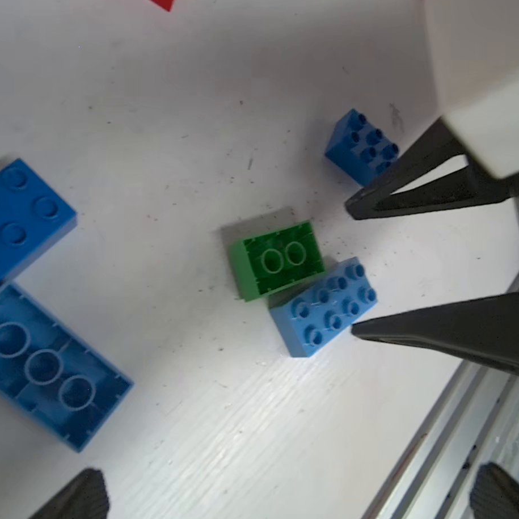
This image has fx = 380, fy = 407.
width across the green brick at (274, 260):
1.2 in
the green brick at (274, 260) long side:
2.1 in
width of the light blue studded plastic brick at (330, 305) in scene:
1.2 in
the light blue studded plastic brick at (330, 305) vs the dark blue lego brick at (13, 345) farther:
The light blue studded plastic brick
